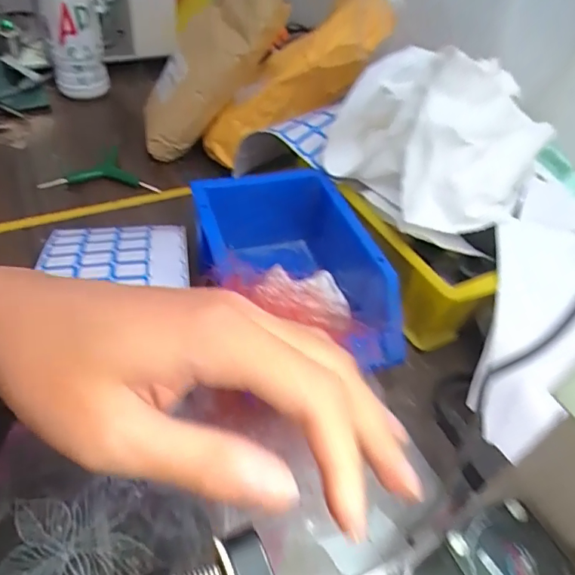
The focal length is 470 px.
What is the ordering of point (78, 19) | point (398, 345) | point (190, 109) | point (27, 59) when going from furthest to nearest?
point (27, 59) → point (78, 19) → point (190, 109) → point (398, 345)

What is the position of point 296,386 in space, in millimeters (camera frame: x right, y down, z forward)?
(3, 30, 142)

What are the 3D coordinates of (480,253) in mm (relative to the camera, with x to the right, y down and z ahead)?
(149, -27, 370)

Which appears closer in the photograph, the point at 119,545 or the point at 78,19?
the point at 119,545

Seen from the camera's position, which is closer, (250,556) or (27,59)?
(250,556)

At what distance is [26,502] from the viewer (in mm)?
277

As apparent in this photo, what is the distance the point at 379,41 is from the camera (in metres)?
0.491

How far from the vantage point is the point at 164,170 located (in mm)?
561

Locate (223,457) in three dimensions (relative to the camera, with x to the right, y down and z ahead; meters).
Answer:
(-0.020, 0.053, 0.147)

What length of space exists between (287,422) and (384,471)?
148mm

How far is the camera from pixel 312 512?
0.299 metres

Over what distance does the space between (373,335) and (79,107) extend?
0.537 m

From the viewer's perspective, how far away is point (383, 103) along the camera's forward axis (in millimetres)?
395

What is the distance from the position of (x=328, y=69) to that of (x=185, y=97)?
158 millimetres

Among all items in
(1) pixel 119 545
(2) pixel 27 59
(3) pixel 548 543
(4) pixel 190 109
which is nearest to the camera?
(3) pixel 548 543

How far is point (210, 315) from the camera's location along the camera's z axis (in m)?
0.149

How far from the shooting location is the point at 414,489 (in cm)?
17.3

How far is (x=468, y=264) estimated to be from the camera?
376mm

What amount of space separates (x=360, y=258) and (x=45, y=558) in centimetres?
28.4

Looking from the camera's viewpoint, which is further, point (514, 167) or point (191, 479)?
point (514, 167)

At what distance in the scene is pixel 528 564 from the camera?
7.23 inches

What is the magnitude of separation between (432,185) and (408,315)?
0.335 feet

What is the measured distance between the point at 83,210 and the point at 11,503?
0.952 feet
